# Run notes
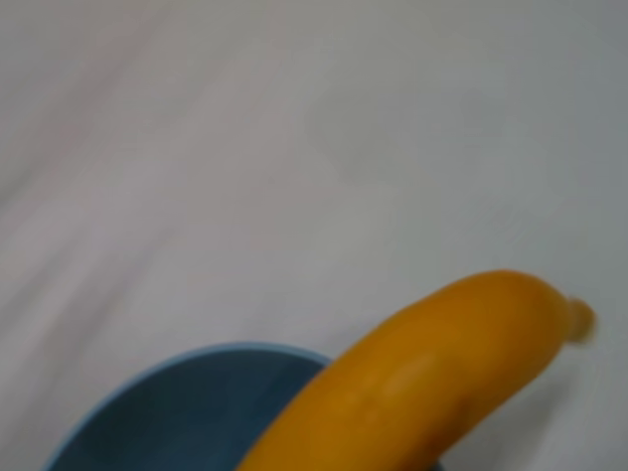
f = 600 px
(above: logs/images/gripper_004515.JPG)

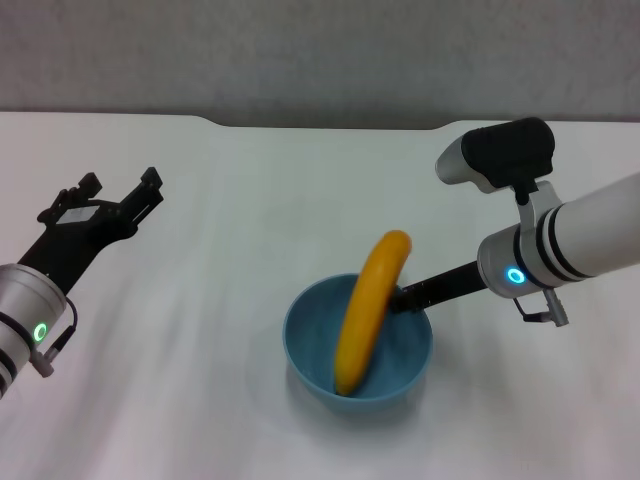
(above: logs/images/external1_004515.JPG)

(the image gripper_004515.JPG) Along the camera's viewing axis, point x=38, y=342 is 29.4 centimeters out.
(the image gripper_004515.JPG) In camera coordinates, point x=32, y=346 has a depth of 29.3 centimeters.
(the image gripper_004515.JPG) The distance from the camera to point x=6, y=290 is 31.1 centimeters.
